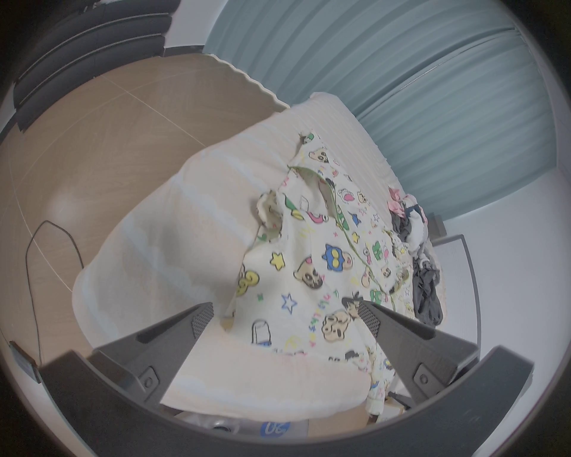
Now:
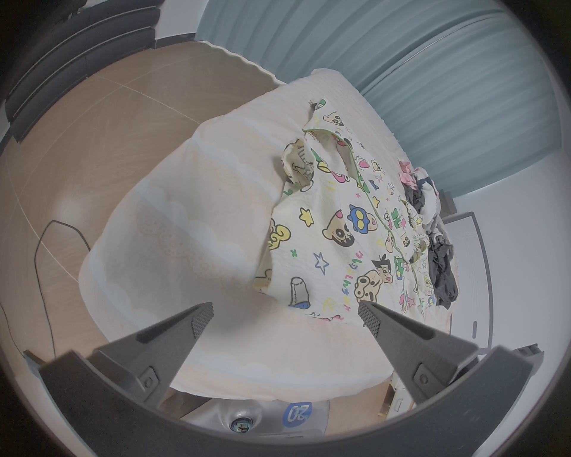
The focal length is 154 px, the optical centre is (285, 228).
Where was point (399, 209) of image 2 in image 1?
[382, 241]
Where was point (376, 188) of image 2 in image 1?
[358, 223]
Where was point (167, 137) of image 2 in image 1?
[164, 151]
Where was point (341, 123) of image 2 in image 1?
[326, 160]
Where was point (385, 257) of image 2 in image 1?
[358, 294]
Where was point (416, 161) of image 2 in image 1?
[408, 184]
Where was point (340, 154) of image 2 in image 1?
[321, 192]
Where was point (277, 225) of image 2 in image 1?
[246, 271]
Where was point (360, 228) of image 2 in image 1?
[335, 267]
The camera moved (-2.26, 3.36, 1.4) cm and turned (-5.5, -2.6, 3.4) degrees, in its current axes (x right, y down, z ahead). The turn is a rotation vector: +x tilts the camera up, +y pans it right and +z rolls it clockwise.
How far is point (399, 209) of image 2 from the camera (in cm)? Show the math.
In image 1: (382, 241)
Lens distortion: too large to triangulate
Estimated depth ≈ 36.2 cm
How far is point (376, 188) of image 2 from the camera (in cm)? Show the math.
In image 1: (358, 223)
Lens distortion: too large to triangulate
Estimated depth ≈ 30.9 cm
